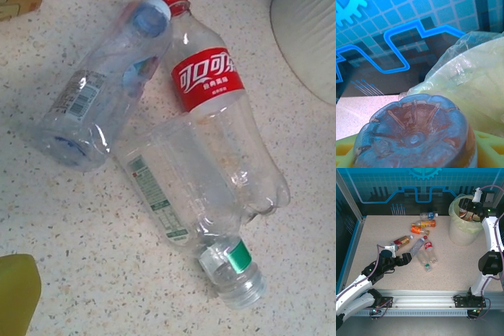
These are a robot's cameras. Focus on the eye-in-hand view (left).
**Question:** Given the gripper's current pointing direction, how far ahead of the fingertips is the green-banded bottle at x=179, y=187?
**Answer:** 149 millimetres

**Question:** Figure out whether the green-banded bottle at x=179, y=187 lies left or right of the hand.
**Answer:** left

